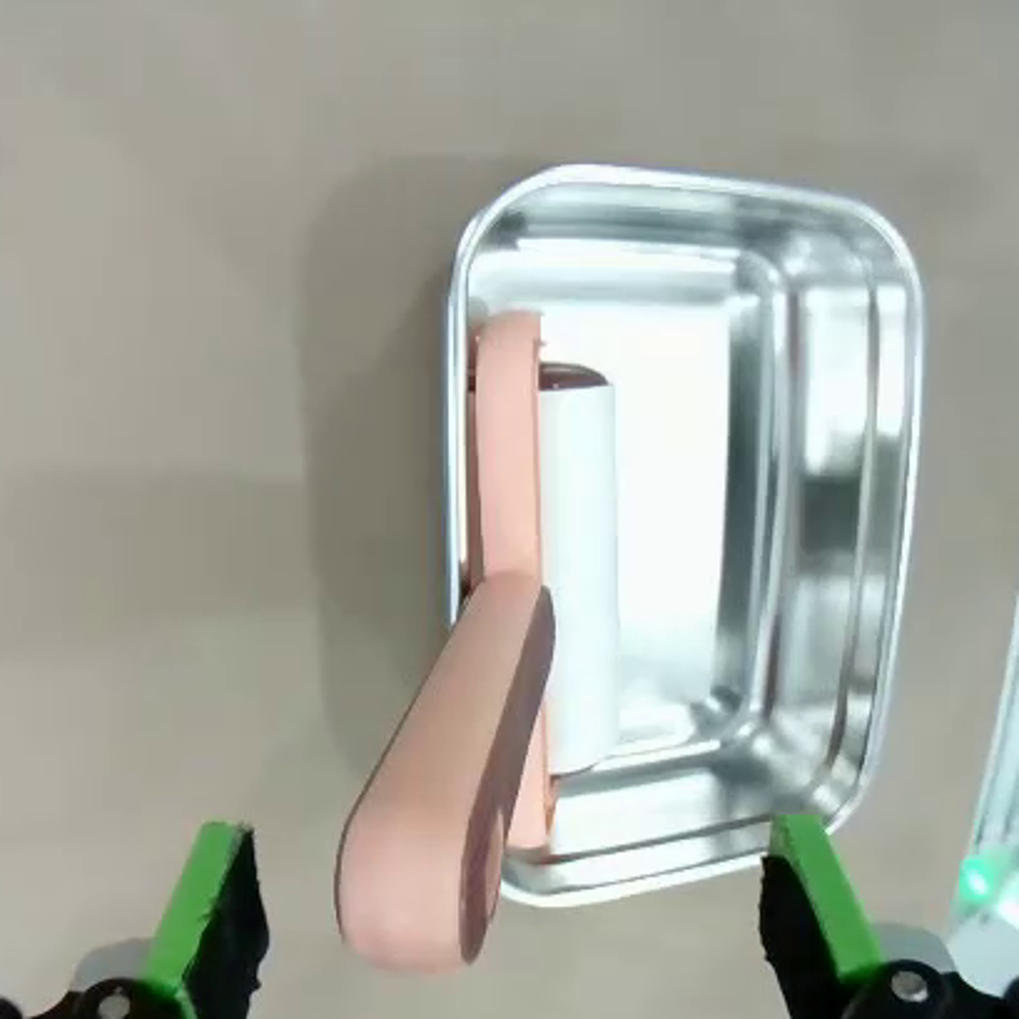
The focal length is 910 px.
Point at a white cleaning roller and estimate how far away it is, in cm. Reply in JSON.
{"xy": [576, 394], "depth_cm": 20.6}
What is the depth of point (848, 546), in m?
0.250
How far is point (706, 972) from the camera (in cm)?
33.3
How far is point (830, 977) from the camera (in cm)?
10.6
